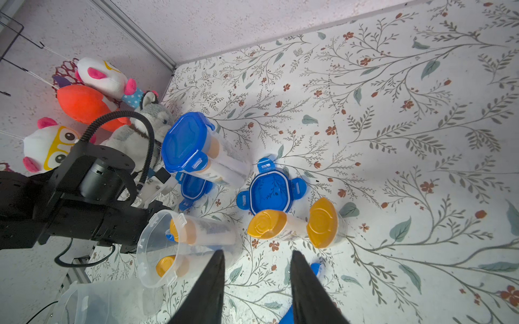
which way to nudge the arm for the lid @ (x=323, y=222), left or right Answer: right
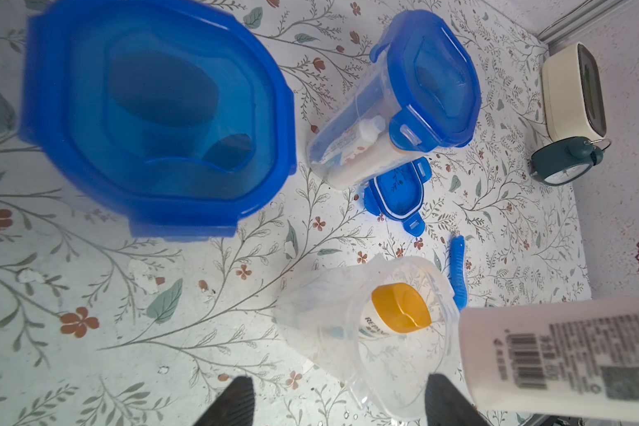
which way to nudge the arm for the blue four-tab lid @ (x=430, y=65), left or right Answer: right
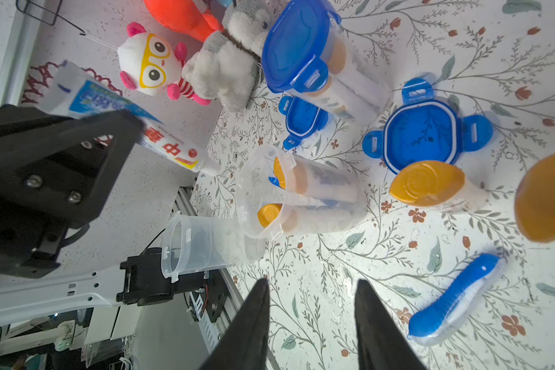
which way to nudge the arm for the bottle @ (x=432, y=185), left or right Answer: right
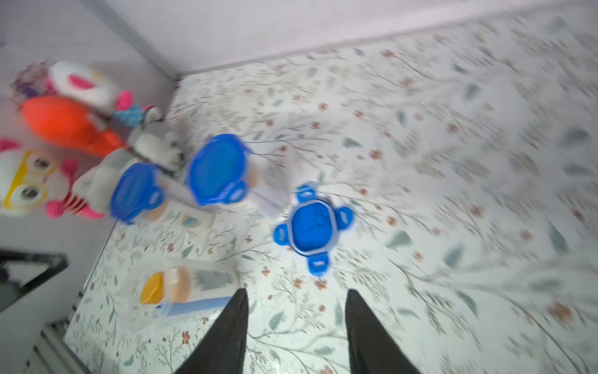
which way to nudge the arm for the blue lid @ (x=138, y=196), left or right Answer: left
